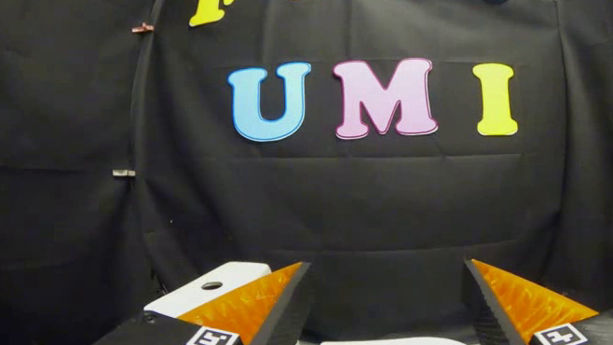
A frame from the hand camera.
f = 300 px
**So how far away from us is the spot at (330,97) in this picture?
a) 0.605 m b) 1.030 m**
b

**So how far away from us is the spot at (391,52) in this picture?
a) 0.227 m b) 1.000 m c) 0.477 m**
b

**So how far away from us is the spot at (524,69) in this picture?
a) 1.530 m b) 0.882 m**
b

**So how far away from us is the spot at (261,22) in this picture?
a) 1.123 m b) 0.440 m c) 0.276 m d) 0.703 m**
a

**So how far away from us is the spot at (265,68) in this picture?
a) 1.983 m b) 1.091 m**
b

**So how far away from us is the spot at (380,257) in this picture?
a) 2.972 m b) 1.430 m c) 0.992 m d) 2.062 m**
c

